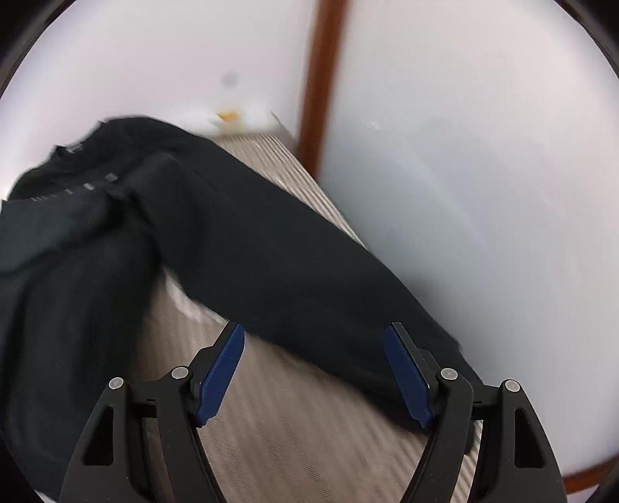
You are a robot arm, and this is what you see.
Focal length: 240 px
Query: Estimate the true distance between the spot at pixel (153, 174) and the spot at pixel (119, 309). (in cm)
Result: 15.1 cm
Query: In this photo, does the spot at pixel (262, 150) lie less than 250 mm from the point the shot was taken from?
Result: nope
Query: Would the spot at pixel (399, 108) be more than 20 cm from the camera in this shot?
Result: yep
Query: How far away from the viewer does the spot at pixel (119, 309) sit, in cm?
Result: 13.1 cm
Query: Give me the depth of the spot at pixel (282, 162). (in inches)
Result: 14.9 in
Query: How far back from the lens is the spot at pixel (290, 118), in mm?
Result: 501 mm
